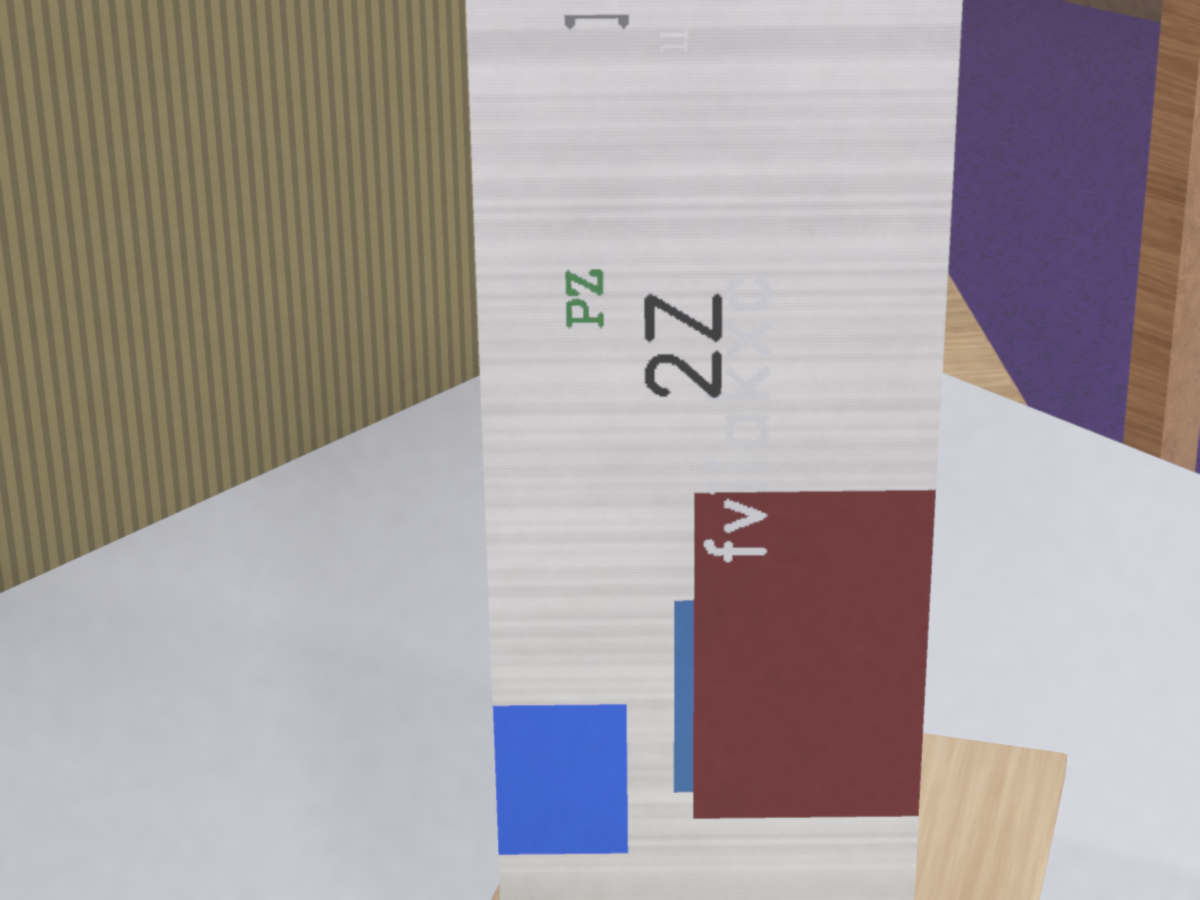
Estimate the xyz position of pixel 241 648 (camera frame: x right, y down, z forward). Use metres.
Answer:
(-0.156, 0.086, 1.184)

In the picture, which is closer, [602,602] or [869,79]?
[869,79]

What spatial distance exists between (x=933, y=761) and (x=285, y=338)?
0.762 m

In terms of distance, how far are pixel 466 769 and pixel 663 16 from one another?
2.377 feet

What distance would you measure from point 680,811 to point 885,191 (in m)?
0.121

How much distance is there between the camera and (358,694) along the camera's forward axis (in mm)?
1151

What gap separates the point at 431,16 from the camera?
4.262ft

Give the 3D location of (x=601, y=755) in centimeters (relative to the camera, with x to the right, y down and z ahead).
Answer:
(0.0, 5.3, 47.1)

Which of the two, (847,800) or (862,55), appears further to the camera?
(847,800)

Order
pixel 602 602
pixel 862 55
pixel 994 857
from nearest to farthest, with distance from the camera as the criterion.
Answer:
pixel 862 55
pixel 602 602
pixel 994 857

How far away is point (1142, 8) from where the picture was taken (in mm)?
4619

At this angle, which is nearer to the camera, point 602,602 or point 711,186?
point 711,186

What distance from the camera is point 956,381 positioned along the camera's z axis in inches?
54.97

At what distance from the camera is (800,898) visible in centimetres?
48.6

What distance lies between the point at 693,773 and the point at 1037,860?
110mm

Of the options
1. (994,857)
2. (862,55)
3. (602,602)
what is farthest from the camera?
(994,857)

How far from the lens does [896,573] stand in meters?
0.454

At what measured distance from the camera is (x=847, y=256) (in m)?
0.426

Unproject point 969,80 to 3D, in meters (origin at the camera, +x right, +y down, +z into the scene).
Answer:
(0.594, -0.594, 4.382)

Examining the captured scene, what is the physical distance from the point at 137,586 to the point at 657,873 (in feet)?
2.552

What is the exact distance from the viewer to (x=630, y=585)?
1.492ft

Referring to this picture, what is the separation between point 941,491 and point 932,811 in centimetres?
73.8

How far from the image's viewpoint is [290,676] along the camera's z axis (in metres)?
1.164
